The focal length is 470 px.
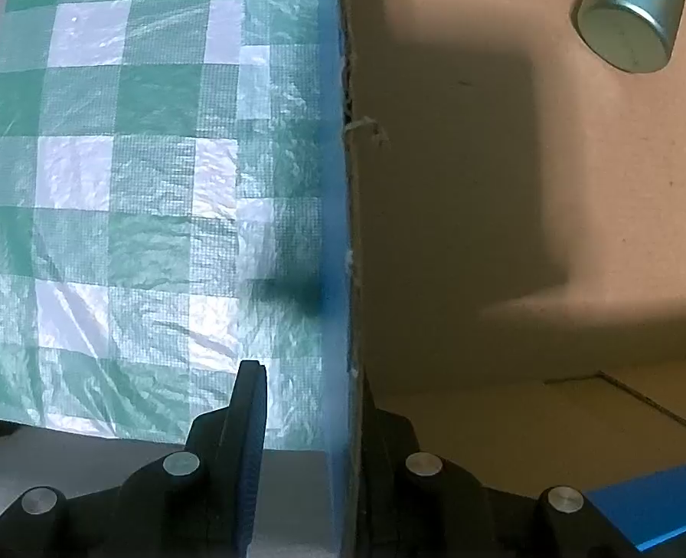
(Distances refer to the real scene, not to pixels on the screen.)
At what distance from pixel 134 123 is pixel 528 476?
0.565ft

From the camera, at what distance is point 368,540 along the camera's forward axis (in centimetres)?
6.9

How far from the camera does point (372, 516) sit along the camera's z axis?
71 millimetres

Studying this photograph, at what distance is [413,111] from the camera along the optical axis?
162 millimetres

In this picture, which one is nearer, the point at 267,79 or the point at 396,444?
the point at 396,444

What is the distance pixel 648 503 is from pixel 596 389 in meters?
0.086

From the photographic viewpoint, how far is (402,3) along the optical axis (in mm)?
156

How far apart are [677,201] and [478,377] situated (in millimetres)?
128

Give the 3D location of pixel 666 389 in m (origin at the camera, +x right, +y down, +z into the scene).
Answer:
(0.132, 0.046, 0.154)

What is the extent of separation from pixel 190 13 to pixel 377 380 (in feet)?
0.511

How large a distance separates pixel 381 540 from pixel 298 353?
0.350 ft

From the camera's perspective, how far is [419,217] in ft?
0.550

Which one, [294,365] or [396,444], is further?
[294,365]

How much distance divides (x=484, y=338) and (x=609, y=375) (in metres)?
0.064

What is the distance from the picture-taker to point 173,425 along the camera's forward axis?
17.0cm

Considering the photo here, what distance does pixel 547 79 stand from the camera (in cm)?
16.5

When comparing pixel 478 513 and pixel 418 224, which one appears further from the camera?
pixel 418 224

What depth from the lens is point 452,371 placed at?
177mm

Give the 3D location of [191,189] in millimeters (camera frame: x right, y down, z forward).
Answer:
(-54, -32, 158)

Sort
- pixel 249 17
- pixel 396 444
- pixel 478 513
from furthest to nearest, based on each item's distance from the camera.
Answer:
pixel 249 17
pixel 396 444
pixel 478 513

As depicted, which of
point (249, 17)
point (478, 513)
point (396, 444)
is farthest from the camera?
point (249, 17)

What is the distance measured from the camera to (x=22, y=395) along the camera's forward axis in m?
0.163

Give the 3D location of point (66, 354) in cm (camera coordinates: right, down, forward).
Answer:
(-10.9, 3.2, 16.2)
